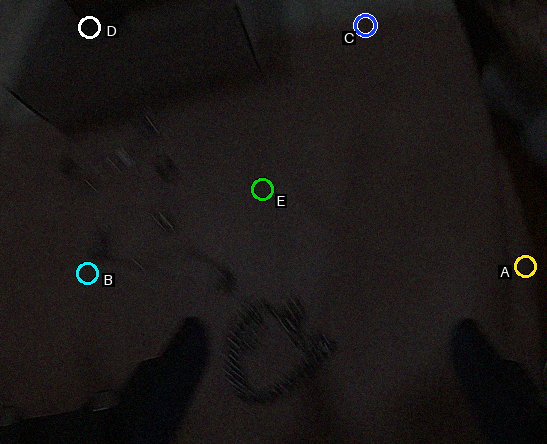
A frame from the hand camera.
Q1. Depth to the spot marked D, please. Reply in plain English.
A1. Relative to the camera, the spot marked D sits at a depth of 11.8 inches.

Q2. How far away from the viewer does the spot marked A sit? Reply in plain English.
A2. Along the camera's viewing axis, the spot marked A is 7.9 inches out.

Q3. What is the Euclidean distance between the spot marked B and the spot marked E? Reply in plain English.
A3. Measured in 3D, the distance from the spot marked B to the spot marked E is 5.5 inches.

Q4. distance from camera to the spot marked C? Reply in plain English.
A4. From where the picture was taken, the spot marked C is about 9.9 inches away.

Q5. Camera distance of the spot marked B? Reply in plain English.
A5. The scene depth at the spot marked B is 9.7 inches.

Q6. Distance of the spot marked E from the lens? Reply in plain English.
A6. The camera's distance to the spot marked E comes out to 9.1 inches.

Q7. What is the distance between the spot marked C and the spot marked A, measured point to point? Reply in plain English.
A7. From the spot marked C to the spot marked A it is 8.2 inches.

